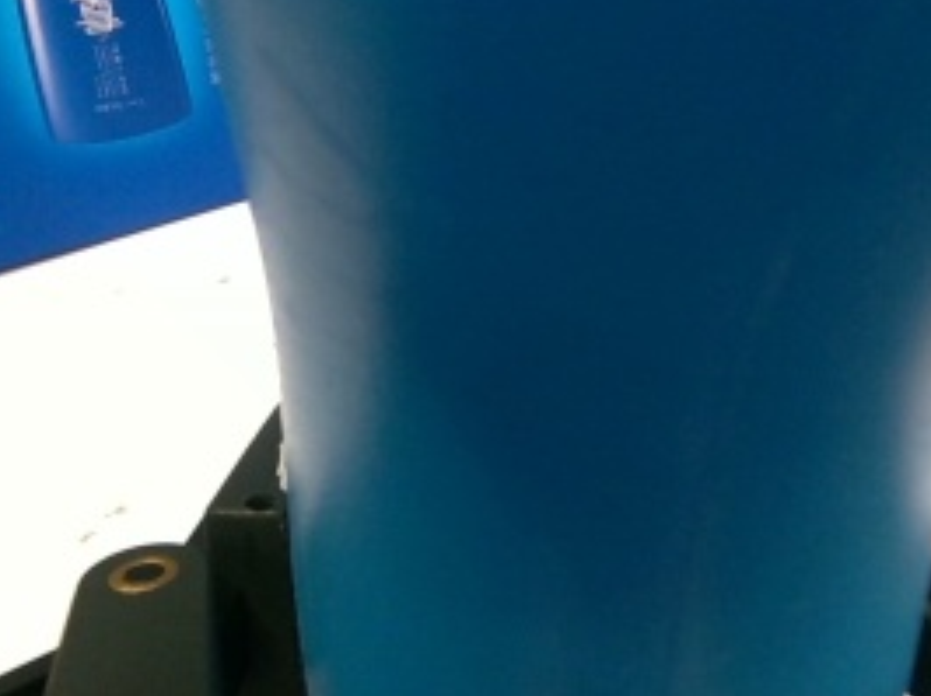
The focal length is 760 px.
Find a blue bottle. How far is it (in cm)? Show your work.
Position in the image: (106, 54)
Edges: (37, 66), (173, 32)
Apparent size = √((173 − 37)² + (66 − 32)²) = 140 px
Real size ≈ 6.1 cm
Depth = focal length × real size ÷ apparent size = 760 × 6.1 ÷ 140 = 33.1 cm
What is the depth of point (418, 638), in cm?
6.2
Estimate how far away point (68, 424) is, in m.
0.238
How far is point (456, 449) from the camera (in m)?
0.053
